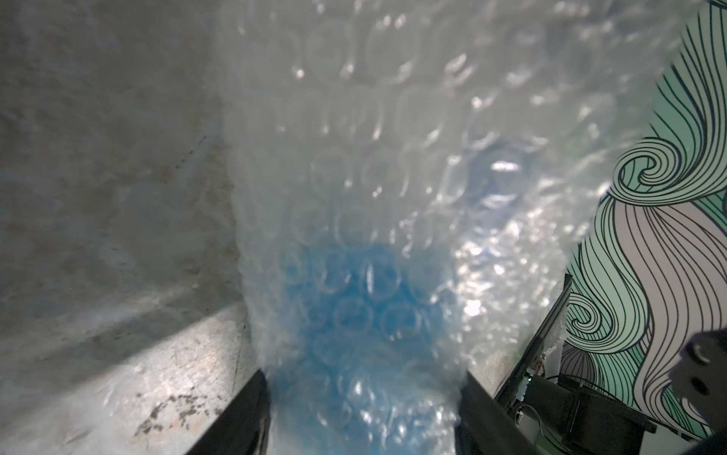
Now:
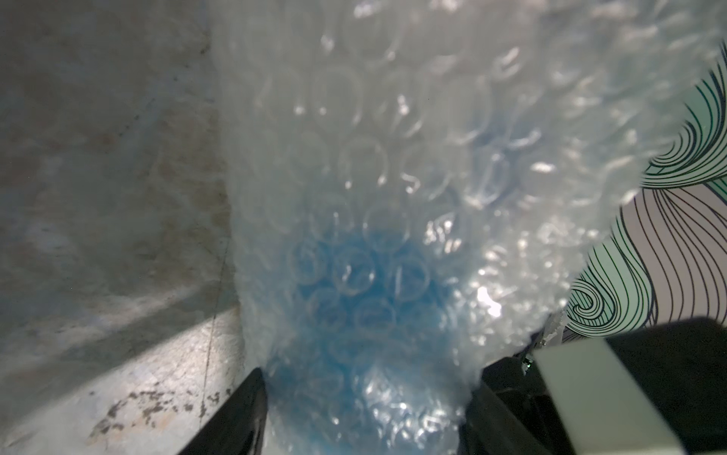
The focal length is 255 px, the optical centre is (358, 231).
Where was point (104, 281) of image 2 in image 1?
[156, 293]
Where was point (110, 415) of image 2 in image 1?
[152, 416]
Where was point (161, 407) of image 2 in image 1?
[195, 411]
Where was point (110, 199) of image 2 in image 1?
[165, 221]
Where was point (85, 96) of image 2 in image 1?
[152, 136]
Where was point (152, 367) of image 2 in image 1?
[190, 373]
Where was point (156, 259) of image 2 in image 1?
[199, 273]
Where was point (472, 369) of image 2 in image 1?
moved
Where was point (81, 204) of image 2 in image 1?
[143, 227]
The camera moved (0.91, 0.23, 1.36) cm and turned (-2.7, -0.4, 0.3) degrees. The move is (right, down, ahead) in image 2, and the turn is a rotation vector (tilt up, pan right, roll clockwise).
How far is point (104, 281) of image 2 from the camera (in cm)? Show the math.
Same point in image 1: (156, 293)
Lens distortion: small
With the camera's turn undone = (156, 293) rotated by (2.7, 0.4, -0.3) degrees = (161, 281)
Parallax in x = 161 - 104 = 57 px
Pixels from centre = 161 - 358 = -197 px
Depth = (focal length * move right - pixels from centre * move ahead) / parallax = (255 * 0.91 - (-197) * 1.36) / 57 = (232.05 - (-267.92)) / 57 = 499.97 / 57 = 8.8 cm
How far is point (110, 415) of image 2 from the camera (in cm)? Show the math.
Same point in image 1: (152, 416)
Lens distortion: small, but non-square pixels can throw off triangulation
Estimated depth ~ 9.6 cm
